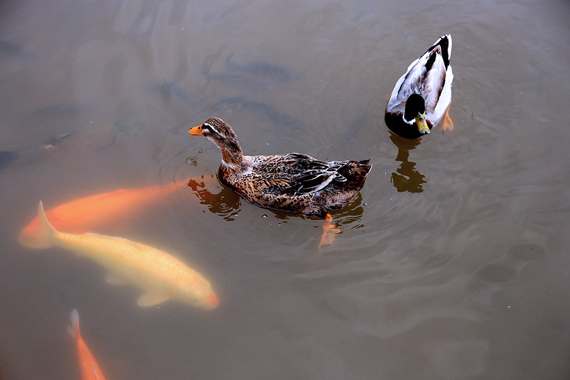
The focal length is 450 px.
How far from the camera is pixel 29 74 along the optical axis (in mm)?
7016

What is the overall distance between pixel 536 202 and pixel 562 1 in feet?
15.4

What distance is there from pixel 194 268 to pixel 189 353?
93 centimetres

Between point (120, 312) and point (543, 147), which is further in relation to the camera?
point (543, 147)

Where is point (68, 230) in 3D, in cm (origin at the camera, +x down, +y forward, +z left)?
(48, 526, 254)

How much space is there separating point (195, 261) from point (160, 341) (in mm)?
931

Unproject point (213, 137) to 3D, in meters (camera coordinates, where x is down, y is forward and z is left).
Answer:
(-0.64, 5.55, 0.88)

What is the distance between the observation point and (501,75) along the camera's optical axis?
6.89 meters

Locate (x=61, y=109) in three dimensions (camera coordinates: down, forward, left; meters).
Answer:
(-1.17, 6.59, 3.27)

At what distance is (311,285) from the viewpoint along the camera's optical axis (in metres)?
4.77

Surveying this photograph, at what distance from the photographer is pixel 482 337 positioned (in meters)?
4.36

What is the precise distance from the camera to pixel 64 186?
573cm

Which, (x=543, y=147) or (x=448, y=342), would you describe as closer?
(x=448, y=342)

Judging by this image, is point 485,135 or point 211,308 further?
point 485,135

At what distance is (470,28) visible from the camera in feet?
25.0

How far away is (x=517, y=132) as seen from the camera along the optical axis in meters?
6.20

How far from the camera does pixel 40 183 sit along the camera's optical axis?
5730 millimetres

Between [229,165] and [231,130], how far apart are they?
1.52ft

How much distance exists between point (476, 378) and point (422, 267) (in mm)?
1190

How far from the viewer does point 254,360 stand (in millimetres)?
4312

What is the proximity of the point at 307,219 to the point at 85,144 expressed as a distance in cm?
318
